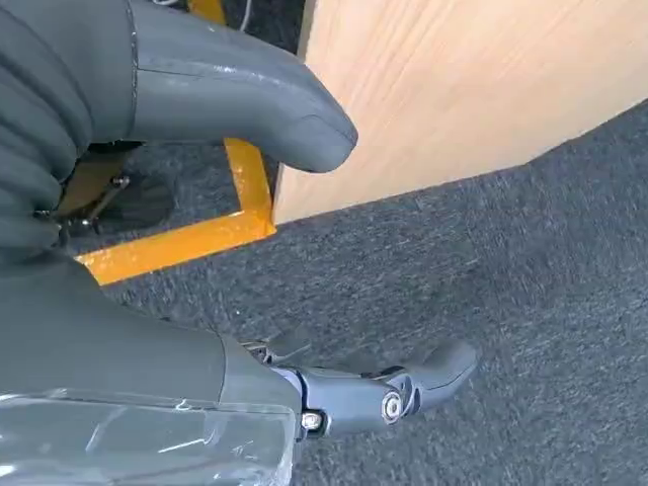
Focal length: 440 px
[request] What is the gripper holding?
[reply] Nothing; it isn't gripping any object
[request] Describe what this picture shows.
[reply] Grey robotic fingers are seen above a dark grey carpet, with a pale wooden panel at the upper right and strips of orange-yellow tape at the left.
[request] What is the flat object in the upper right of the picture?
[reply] A light wooden board or tabletop
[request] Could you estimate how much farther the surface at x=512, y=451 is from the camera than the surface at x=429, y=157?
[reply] 6.8 in
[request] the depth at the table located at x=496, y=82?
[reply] 17.1 in
